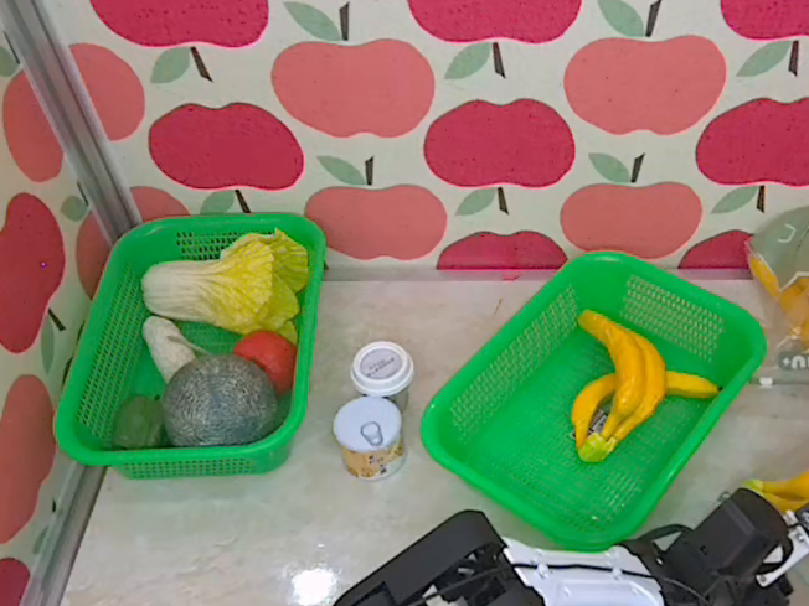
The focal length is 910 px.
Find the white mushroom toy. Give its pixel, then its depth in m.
(168, 350), 1.100 m
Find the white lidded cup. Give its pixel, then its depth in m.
(382, 369), 1.048 m
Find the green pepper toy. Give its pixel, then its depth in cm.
(140, 421), 101.5 cm
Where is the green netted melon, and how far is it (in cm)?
(217, 400), 96.0 cm
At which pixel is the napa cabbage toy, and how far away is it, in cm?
(256, 284), 108.6 cm
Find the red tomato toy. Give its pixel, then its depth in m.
(264, 347), 1.066 m
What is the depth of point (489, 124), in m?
1.099
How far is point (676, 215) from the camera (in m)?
1.205
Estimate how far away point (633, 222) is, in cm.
121.8
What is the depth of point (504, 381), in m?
1.068
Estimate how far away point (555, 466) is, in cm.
104.5
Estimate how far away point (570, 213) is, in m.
1.197
